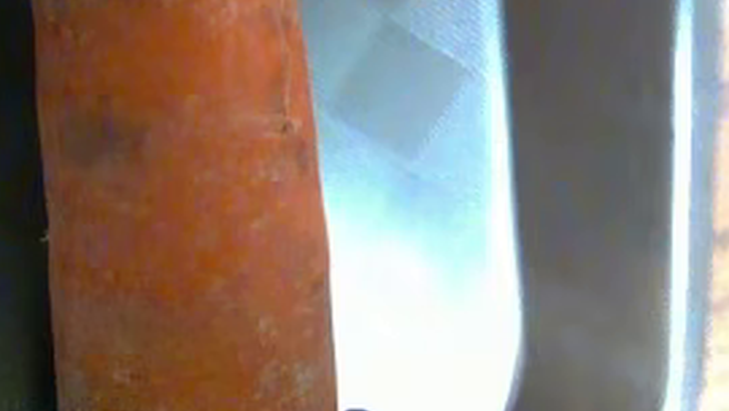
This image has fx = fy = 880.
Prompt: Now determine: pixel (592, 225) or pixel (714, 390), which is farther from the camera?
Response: It would be pixel (714, 390).

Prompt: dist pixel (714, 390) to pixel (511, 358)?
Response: About 1.6 inches, straight-line.

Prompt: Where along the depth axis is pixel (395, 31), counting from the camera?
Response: Around 3.6 inches.

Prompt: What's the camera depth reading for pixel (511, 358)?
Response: Somewhere near 4.7 inches.

